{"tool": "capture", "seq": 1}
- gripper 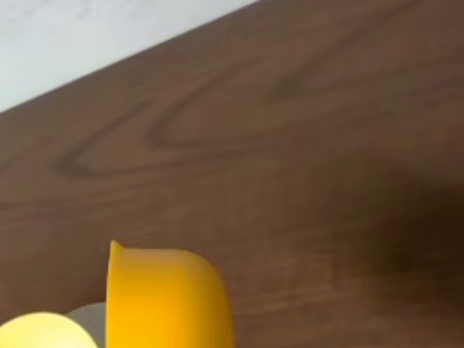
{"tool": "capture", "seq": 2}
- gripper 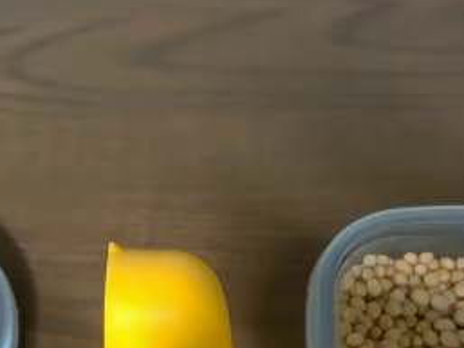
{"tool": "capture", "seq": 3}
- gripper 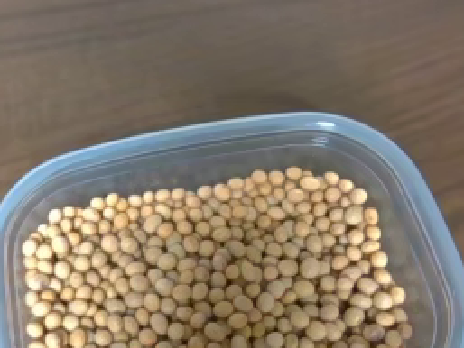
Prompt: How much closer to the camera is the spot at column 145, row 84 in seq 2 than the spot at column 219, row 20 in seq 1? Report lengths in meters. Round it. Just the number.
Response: 0.10

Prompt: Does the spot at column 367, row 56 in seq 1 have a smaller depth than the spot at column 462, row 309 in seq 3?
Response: No.

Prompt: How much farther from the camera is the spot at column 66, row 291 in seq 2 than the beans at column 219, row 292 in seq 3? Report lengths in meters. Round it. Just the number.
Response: 0.11

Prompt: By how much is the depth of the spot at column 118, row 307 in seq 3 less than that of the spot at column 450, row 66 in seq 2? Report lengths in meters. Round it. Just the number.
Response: 0.21

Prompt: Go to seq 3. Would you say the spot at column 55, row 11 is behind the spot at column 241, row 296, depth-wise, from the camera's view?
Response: Yes.

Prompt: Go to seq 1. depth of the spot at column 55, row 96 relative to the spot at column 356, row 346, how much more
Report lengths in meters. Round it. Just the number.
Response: 0.24

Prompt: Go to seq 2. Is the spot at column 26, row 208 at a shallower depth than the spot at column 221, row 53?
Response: Yes.

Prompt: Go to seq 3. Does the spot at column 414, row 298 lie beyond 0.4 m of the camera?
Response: No.

